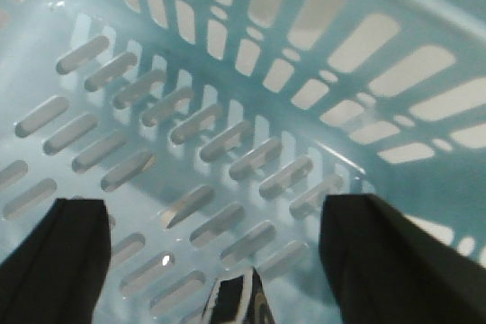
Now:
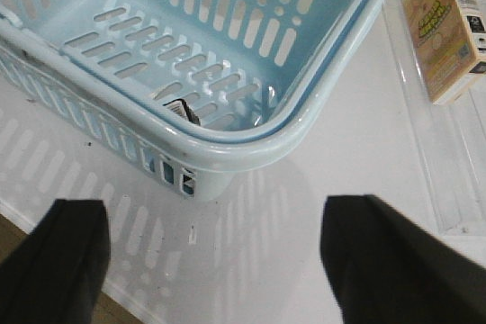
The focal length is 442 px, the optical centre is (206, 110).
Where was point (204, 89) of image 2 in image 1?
[252, 197]
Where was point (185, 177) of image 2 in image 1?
out of view
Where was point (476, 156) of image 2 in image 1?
out of view
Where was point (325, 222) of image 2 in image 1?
on the gripper
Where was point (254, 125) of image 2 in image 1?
hidden
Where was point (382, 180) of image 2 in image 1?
out of view
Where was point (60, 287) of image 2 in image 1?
on the gripper
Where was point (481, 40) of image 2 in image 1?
out of view
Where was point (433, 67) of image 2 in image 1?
out of view
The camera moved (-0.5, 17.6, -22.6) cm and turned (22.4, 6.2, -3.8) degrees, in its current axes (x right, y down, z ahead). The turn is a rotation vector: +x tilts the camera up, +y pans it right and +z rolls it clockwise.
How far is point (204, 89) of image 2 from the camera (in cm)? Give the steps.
Match in image 1: (252, 197)
Lens distortion: small
Without the rotation = (252, 197) rotated by (-22.4, -6.2, 3.8) degrees = (194, 404)
Parallax in y = 404 - 89 = 315 px
Pixels from centre = 404 - 110 = 294 px
Depth = (focal length × move down - pixels from centre × move ahead) / parallax = (442 × 17.6 - 294 × (-22.6)) / 315 = (7779.2 - (-6644.4)) / 315 = 14423.6 / 315 = 45.8 cm
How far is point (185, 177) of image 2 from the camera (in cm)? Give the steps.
Match in image 1: out of view, so can't triangulate
Depth ≈ 35.7 cm
